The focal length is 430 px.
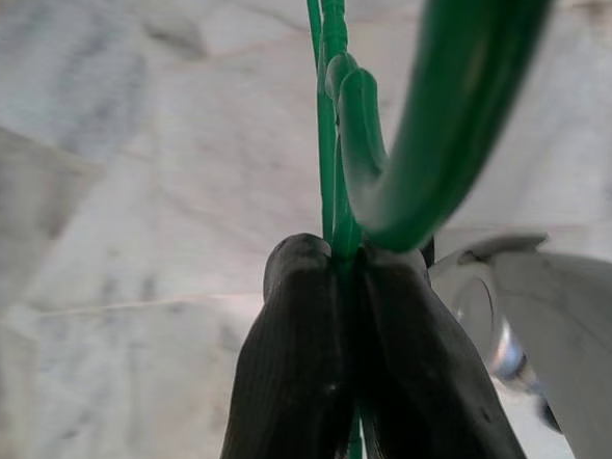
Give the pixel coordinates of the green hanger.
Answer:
(416, 187)

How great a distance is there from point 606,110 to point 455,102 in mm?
682

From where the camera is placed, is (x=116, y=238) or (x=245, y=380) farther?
(x=116, y=238)

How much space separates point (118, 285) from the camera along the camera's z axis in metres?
0.750

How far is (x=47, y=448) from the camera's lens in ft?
2.621

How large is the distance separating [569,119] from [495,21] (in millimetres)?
659

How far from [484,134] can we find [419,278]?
0.029 metres

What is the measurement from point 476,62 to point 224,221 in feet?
2.092

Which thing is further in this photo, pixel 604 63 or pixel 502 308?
pixel 604 63

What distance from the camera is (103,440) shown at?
0.780 m

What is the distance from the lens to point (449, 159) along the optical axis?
0.249 ft

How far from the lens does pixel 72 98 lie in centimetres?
77.3

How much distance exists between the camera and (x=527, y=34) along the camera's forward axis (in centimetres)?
6.7

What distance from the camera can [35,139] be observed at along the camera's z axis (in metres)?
0.787

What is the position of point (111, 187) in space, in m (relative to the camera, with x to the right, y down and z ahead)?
(-0.349, -0.076, 0.753)

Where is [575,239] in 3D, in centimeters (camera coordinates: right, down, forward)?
(39.6, 1.5, 61.0)

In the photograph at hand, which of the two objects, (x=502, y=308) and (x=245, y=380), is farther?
(x=502, y=308)

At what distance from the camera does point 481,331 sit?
31.4 centimetres
